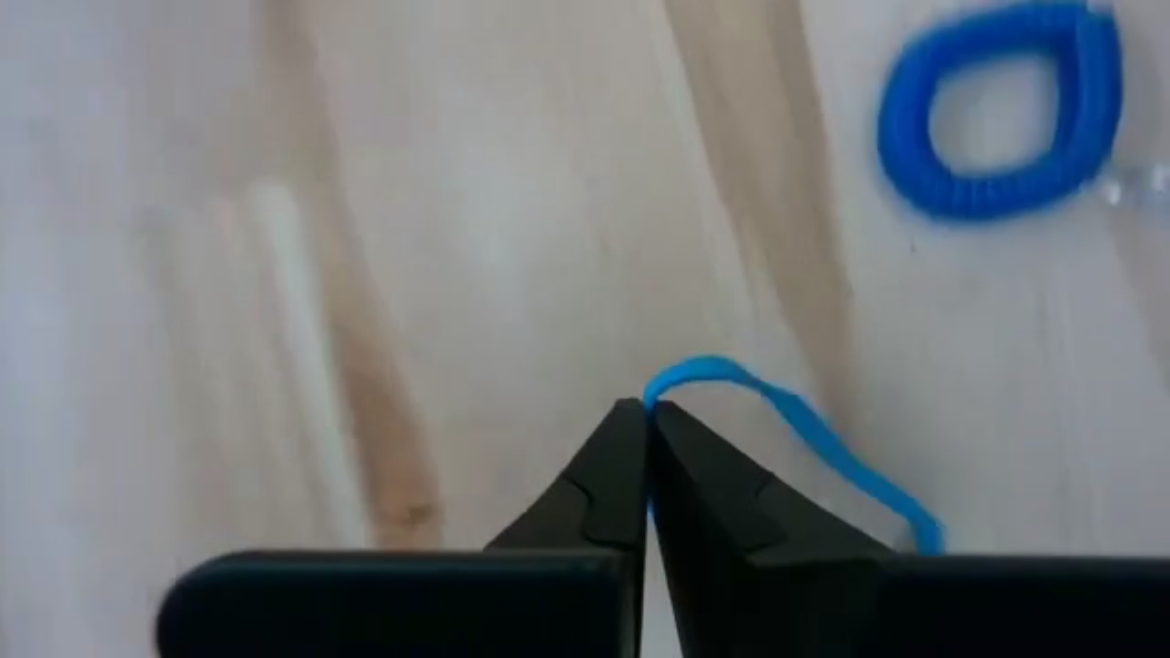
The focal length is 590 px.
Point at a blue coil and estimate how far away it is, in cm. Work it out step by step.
Location: (1057, 30)
Edge pixels: (882, 111), (1121, 111)
Apparent size = 1121 - 882 = 239 px
Real size: about 4.9 cm
Distance from the camera = focal length * real size / apparent size = 590 * 4.9 / 239 = 12.1 cm
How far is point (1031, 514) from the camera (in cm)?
12.6
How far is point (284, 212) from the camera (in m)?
0.14
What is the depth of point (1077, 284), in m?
0.13
